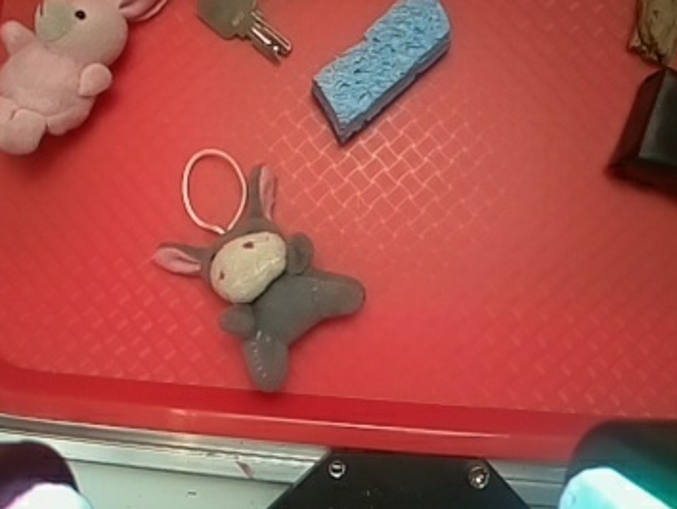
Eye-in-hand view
Operator: Locate the blue sponge and estimate the distance from the camera (centimetres).
Robot: (383, 62), 28 centimetres
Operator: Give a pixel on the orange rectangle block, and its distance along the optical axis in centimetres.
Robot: I can't tell, because I don't see any orange rectangle block.
Operator: Is a black block visible?
Robot: Yes.
Operator: From where this photo was taken, how far away is the grey plush animal? Reply in plain English.
Robot: I'd estimate 26 centimetres.
Operator: Compute the depth of the pink bunny in camera coordinates. Reply in plain English.
Robot: Looks like 27 centimetres.
